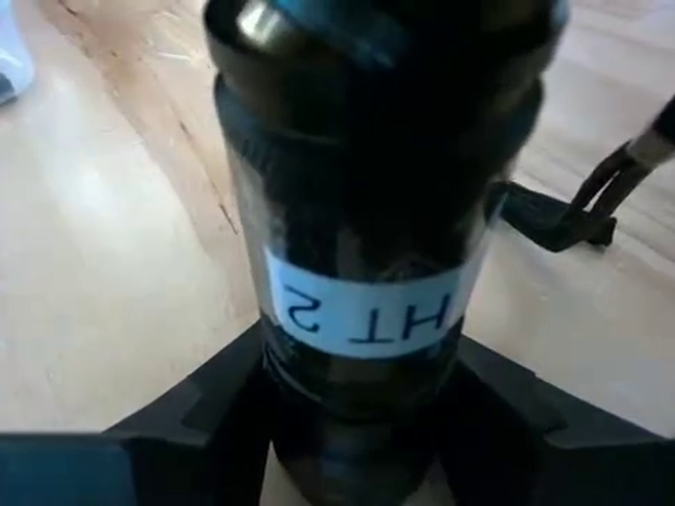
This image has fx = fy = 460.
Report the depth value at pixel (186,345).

It's 118 mm away.

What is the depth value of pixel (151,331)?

I'd estimate 121 mm.

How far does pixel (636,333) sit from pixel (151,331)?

Roughly 127 mm in a straight line.

